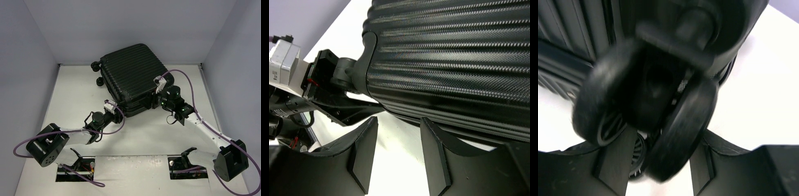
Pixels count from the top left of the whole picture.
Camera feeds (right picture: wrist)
| the caster wheel at 681,130/pixel 791,117 closer to camera | The caster wheel at 681,130 |
| pixel 766,18 depth (from camera) | 20.0 inches |
| larger camera distance pixel 597,109 or pixel 751,79 | Pixel 751,79 |
